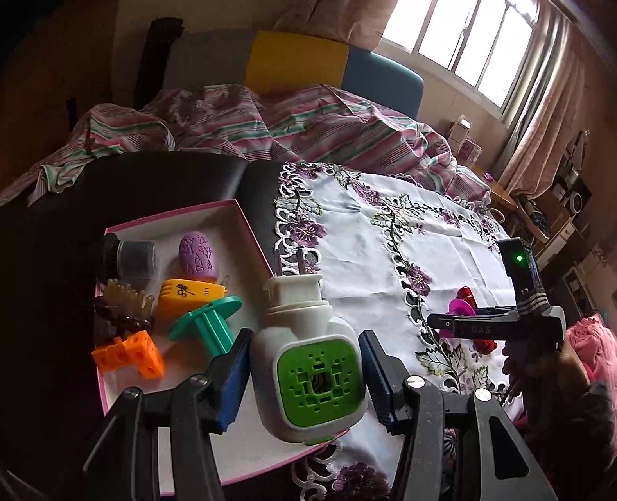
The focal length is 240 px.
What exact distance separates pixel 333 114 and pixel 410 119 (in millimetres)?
405

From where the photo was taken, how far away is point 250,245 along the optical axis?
0.280 metres

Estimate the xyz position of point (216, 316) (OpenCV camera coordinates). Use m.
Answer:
(-0.078, 0.055, 0.189)

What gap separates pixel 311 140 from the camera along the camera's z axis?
65.6cm

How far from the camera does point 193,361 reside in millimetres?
186

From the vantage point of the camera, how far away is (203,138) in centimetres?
55.5

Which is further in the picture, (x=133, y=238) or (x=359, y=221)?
(x=359, y=221)

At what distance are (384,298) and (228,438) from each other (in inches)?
9.65

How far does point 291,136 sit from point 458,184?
523 millimetres

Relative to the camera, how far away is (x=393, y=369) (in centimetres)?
7.9

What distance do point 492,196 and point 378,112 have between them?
0.734 m

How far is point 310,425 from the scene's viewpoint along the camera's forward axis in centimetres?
7.6

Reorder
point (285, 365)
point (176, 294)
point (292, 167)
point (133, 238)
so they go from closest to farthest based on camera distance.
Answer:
point (285, 365) → point (176, 294) → point (133, 238) → point (292, 167)

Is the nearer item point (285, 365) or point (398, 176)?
point (285, 365)

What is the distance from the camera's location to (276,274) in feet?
0.922

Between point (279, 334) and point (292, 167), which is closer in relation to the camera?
point (279, 334)

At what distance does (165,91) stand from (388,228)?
1.026 meters

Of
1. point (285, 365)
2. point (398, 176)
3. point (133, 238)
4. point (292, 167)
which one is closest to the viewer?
point (285, 365)

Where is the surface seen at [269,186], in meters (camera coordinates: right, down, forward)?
(-0.067, -0.112, 0.409)

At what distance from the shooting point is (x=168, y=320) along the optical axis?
205 millimetres

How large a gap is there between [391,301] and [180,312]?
254 millimetres

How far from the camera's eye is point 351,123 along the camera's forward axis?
63.7cm

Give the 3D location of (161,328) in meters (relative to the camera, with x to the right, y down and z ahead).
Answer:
(-0.146, 0.074, 0.197)
